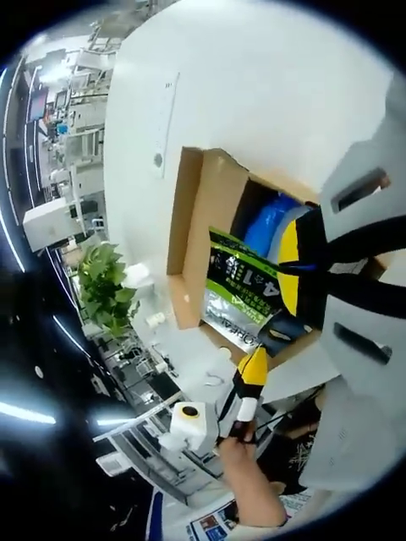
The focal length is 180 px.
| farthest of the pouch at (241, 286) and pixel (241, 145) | Pixel (241, 145). |
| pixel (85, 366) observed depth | 436.2 centimetres. |
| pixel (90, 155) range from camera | 194.5 centimetres. |
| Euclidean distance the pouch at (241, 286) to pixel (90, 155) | 306.6 centimetres. |
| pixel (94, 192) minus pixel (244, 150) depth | 216.2 centimetres. |
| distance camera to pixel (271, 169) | 20.6 centimetres. |
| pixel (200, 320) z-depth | 33.2 centimetres. |
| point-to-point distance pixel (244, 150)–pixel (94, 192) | 304.5 centimetres. |
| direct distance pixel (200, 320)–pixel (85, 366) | 636.9 centimetres. |
